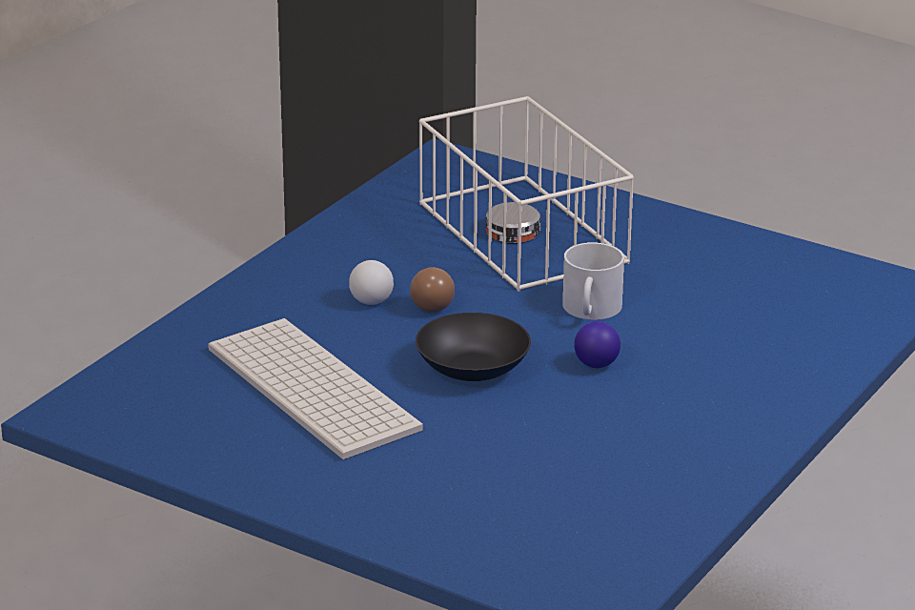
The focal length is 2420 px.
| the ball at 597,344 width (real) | 0.06 meters |
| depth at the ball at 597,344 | 3.43 meters |
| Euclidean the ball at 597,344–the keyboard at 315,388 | 0.40 meters |
